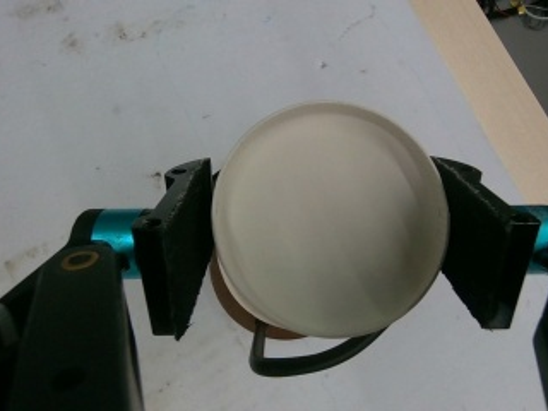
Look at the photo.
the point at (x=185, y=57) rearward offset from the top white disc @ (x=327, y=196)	19.7cm.
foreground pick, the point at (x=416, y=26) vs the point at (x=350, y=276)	The point at (x=350, y=276).
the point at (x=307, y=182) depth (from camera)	9.8cm.
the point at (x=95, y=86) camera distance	28.8cm.
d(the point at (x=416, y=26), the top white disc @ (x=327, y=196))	27.4cm.
